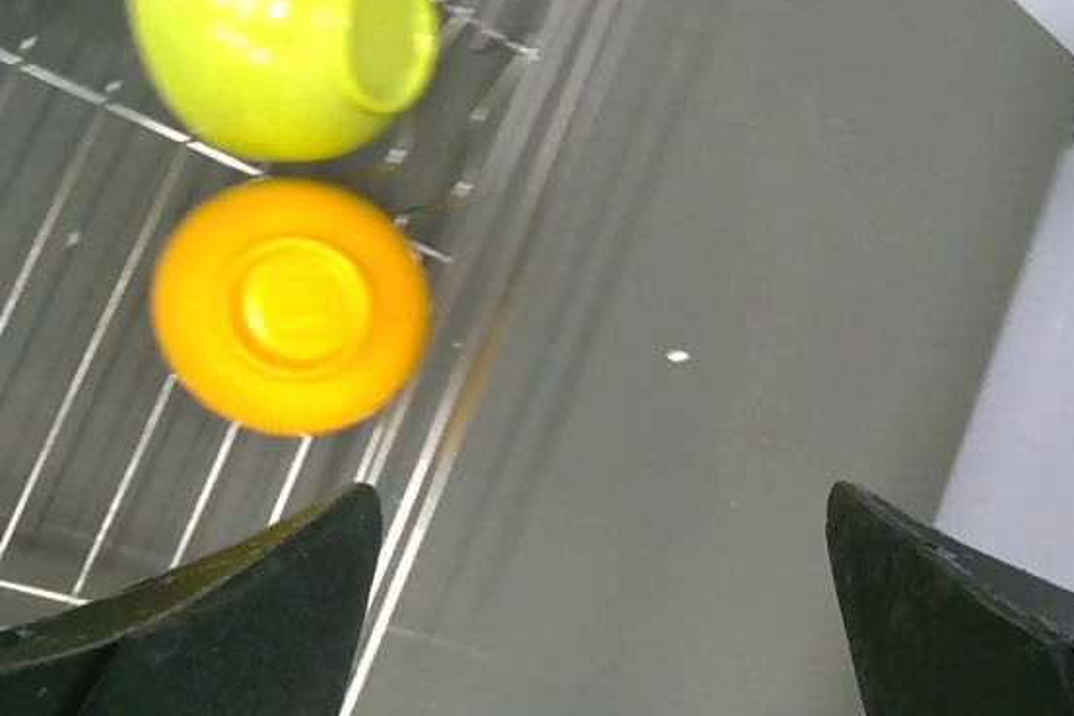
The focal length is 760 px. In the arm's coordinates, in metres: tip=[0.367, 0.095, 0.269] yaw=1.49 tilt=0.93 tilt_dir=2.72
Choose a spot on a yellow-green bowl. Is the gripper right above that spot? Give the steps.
Yellow-green bowl: pixel (274, 39)
Spot straight below the gripper: (404, 427)
Error right in the image ≈ -0.059 m
Error up in the image ≈ 0.135 m
Image right, in the arm's axes = (cos(yaw), sin(yaw)) = (cos(1.49), sin(1.49)) = (0.081, 0.997)
Image up, in the arm's axes = (-sin(yaw), cos(yaw)) = (-0.997, 0.081)
Move = error right * image right + error up * image up = -0.059 * (0.081, 0.997) + 0.135 * (-0.997, 0.081) = (-0.139, -0.048) m
Goal = tip + move = (0.367, 0.095) + (-0.139, -0.048) = (0.228, 0.047) m
Length of the move = sqrt((-0.139)^2 + (-0.048)^2) = 0.147 m
Lined up (within 0.02 m)? 0.147 >= 0.02, so no
